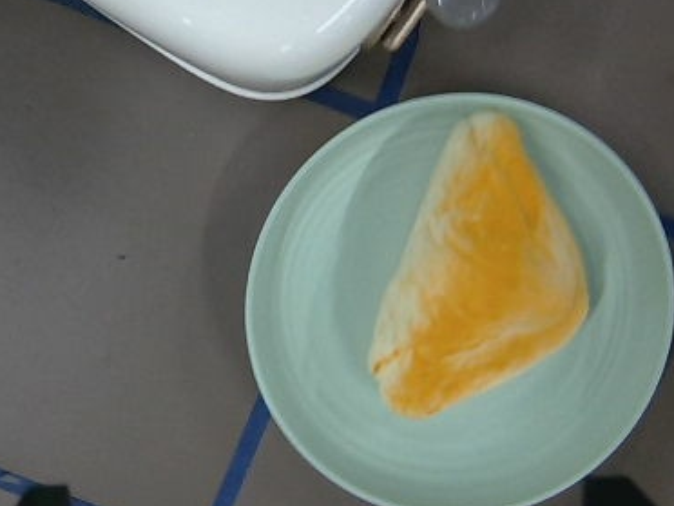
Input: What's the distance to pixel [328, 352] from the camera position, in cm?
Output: It's roughly 41.9 cm from the lens.
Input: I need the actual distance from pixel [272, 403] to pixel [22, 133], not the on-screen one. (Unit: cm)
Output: Close to 17.8 cm.
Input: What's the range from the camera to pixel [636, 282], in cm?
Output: It's roughly 41.8 cm from the lens.
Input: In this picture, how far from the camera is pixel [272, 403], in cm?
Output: Pixel [272, 403] sits about 40.0 cm away.
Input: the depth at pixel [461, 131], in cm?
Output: Around 38.8 cm.
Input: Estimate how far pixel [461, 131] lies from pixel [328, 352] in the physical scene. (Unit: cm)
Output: ~12.5 cm
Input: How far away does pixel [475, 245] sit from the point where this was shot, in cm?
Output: That's 37.1 cm.
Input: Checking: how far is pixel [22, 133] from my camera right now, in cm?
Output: That's 39.5 cm.
